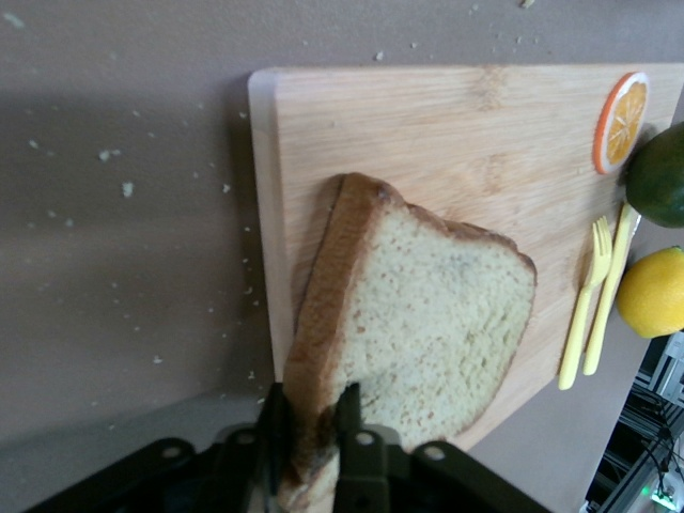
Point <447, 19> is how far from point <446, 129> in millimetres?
about 44 mm
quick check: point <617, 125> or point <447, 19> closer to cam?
point <447, 19>
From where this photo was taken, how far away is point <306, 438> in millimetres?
about 132 mm
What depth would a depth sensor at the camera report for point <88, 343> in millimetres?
about 119 mm
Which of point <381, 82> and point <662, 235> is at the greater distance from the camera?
point <662, 235>
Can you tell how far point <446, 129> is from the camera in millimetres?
about 158 mm
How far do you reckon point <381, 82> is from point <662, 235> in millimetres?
about 456 mm
